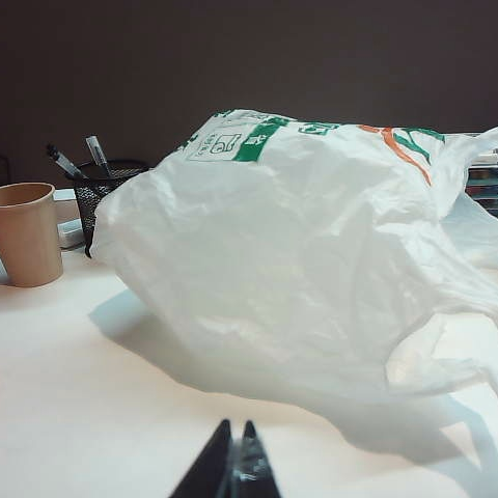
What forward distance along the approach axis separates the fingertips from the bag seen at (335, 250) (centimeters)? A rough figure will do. roughly 20 cm
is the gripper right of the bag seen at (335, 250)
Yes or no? no
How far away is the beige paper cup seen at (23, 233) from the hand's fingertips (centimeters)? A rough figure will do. roughly 45 cm
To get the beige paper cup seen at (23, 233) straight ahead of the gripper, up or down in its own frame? down
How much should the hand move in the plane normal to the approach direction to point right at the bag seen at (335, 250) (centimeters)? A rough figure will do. right: 4 cm, down: 7 cm
